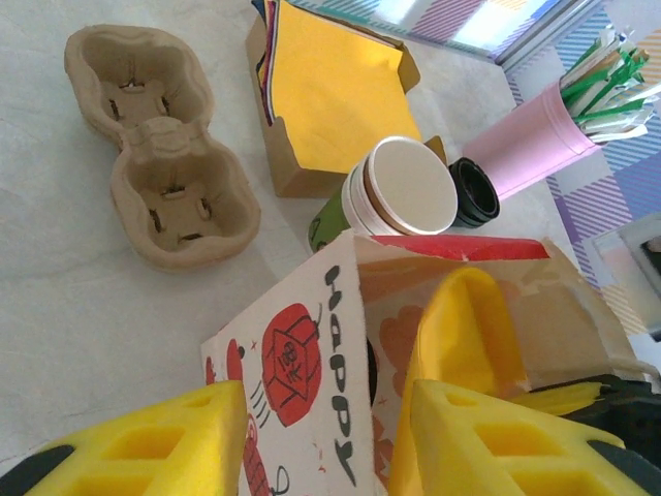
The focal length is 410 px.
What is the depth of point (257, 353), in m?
0.207
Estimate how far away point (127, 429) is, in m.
0.069
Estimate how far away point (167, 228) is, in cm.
34.4
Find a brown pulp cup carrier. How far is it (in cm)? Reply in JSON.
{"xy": [187, 207], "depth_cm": 35.8}
